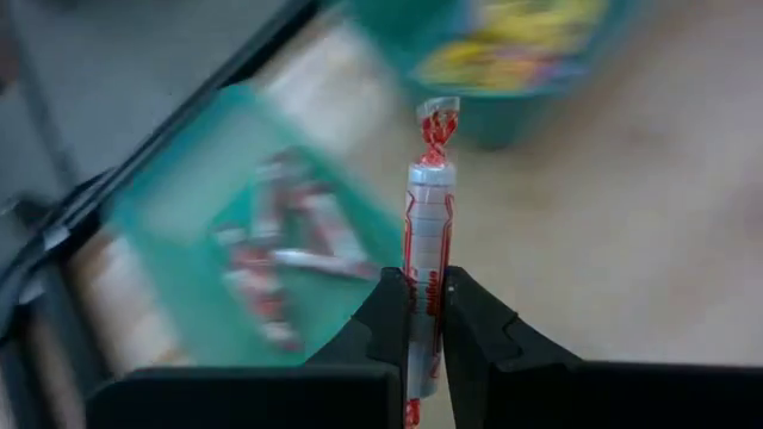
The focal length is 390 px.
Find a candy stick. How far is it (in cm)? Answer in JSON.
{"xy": [430, 172], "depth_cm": 9.4}
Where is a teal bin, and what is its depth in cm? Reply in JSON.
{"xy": [407, 25], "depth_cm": 29.0}
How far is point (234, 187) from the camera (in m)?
0.309
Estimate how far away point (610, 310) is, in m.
0.208
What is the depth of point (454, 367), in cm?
8.7
